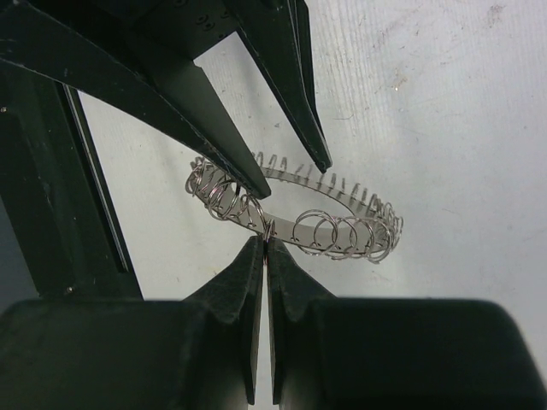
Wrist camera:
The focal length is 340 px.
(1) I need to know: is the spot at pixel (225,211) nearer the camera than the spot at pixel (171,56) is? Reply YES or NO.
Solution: NO
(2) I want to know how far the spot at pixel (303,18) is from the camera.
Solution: 6.0 inches
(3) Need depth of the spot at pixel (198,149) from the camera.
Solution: 5.4 inches
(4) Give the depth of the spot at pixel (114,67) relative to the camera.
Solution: 4.1 inches
